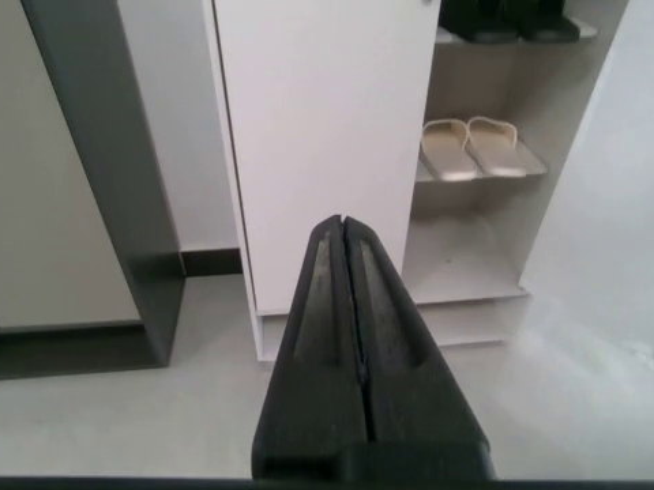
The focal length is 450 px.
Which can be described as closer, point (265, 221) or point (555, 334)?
point (265, 221)

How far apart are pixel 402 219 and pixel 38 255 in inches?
20.69

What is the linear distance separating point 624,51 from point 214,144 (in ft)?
2.06

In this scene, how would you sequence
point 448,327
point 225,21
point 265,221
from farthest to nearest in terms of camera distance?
point 448,327
point 265,221
point 225,21

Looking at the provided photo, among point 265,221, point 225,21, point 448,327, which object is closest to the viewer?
point 225,21

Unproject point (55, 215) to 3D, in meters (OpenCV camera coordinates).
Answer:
(-0.367, -0.040, 0.582)

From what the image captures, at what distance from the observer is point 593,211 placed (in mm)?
637

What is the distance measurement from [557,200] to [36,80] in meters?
0.70

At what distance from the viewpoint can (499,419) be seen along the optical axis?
0.75m

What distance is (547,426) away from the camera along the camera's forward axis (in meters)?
0.75

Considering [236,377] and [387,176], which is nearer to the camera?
[387,176]

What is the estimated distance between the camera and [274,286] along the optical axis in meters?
0.70

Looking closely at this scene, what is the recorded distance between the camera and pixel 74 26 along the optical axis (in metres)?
0.52

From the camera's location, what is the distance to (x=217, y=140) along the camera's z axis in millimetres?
817

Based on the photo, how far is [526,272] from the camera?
0.76 meters

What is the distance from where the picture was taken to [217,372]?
805 millimetres

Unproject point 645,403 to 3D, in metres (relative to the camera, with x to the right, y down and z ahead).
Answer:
(0.550, 0.275, 0.787)

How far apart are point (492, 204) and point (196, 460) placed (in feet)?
2.33

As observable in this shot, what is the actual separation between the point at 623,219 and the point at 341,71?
42.6 cm

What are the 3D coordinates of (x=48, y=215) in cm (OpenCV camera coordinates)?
(-37.6, -4.0, 58.1)

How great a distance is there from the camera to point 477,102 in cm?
83.6

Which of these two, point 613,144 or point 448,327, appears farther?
point 448,327

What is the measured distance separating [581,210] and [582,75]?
18.2 centimetres
